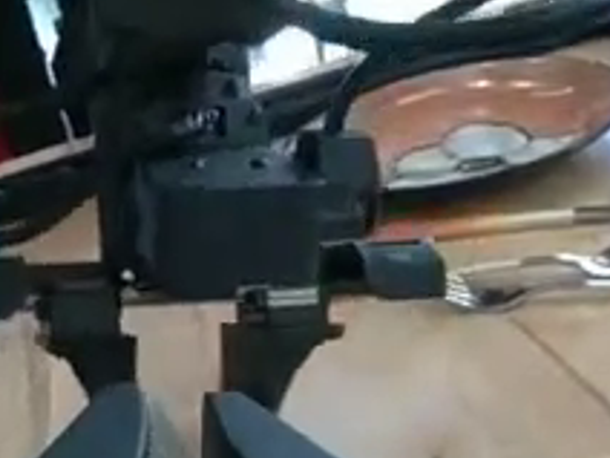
Give me the range from the camera to the point at column 188, row 439. No need to be exact. approx. 404 millimeters
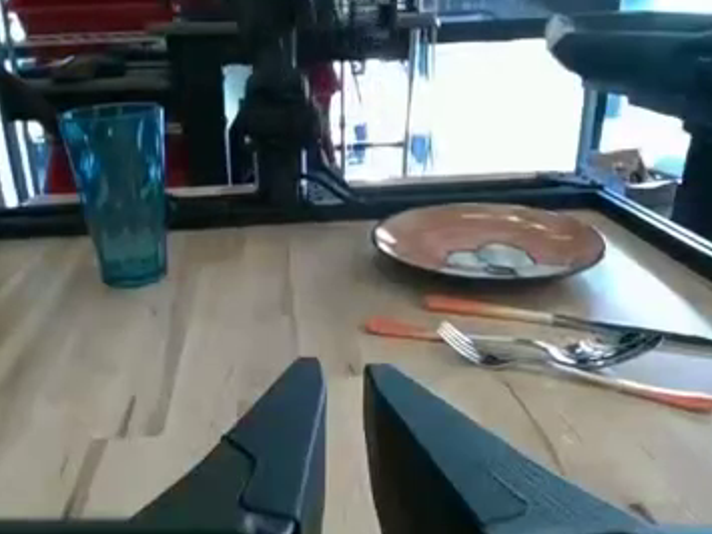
Give me the range from the camera to the point at column 380, row 31. No need to be exact. approx. 542 millimeters
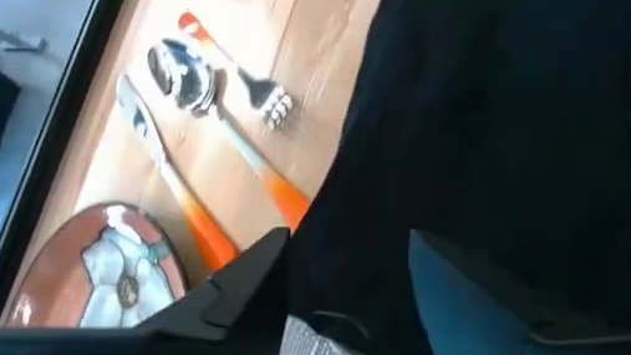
Give me the range from the camera to the point at column 520, row 26. No need to be exact. approx. 182 millimeters
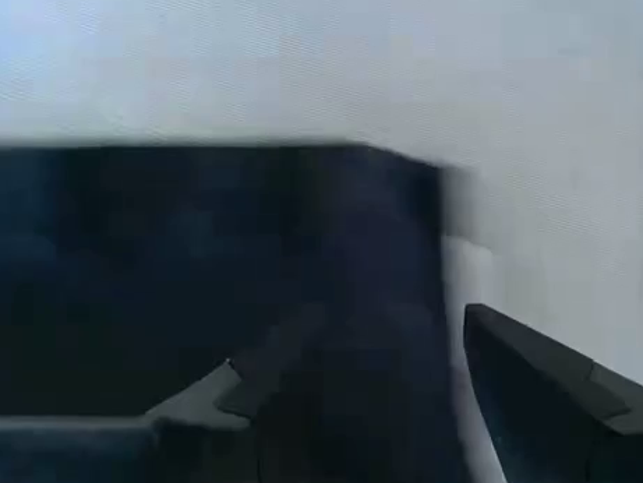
Give me the range from the camera to the point at column 631, row 165. No need to be exact. approx. 192 millimeters
